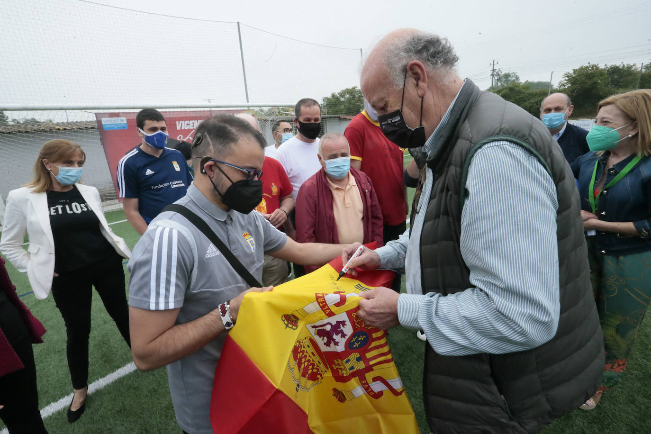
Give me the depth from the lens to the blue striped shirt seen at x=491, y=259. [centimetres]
75.0 centimetres
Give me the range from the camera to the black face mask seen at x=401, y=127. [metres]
0.951 metres
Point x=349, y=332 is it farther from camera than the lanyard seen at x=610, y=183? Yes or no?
no
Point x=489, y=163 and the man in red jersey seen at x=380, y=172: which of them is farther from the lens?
the man in red jersey seen at x=380, y=172
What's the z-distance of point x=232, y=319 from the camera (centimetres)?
93.3 centimetres
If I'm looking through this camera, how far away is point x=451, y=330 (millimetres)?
797 millimetres
